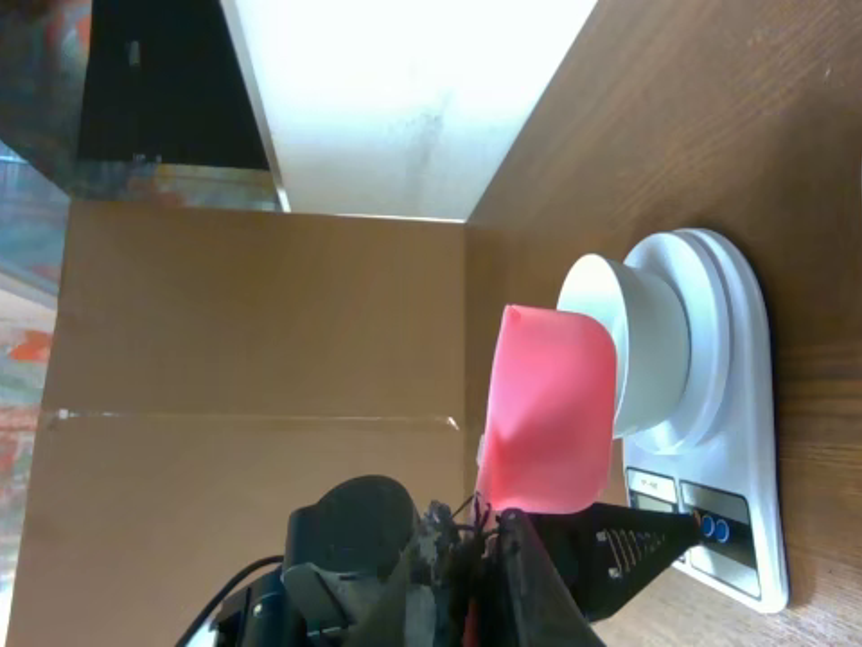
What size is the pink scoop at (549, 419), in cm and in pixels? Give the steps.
Real size ≈ 3.8 cm
Edge pixels: (538, 511), (564, 313)
Size in the image = sqrt((564 - 538)^2 + (511 - 313)^2) = 200 px
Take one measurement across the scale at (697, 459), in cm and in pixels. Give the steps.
Real size ≈ 21.4 cm
Edge pixels: (684, 230), (710, 585)
Size in the image = sqrt((710 - 684)^2 + (585 - 230)^2) = 356 px
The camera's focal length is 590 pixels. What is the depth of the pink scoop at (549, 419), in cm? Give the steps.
Distance = focal length * real size / size in the image = 590 * 3.8 / 200 = 11.2 cm
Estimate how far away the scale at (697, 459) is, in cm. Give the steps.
Distance = focal length * real size / size in the image = 590 * 21.4 / 356 = 35.5 cm
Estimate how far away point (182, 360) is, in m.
1.086
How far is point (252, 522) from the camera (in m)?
1.052
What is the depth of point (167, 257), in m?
1.121
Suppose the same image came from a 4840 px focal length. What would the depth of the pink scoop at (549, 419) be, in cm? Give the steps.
Distance = focal length * real size / size in the image = 4840 * 3.8 / 200 = 92.0 cm
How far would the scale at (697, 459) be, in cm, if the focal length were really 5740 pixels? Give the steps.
Distance = focal length * real size / size in the image = 5740 * 21.4 / 356 = 345.0 cm
